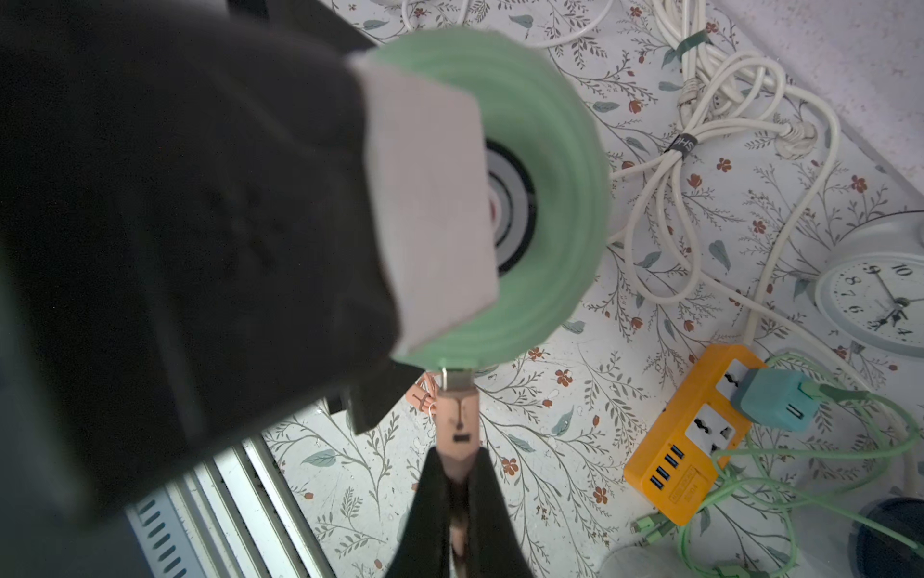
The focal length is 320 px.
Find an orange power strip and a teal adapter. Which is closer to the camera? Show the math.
Orange power strip: at (695, 436), depth: about 28.9 cm
Teal adapter: at (772, 400), depth: about 25.6 cm
Comparison: 25.6 < 28.9
Closer: teal adapter
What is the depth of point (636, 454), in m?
0.309
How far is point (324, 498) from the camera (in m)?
0.313
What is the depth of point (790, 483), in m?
0.308
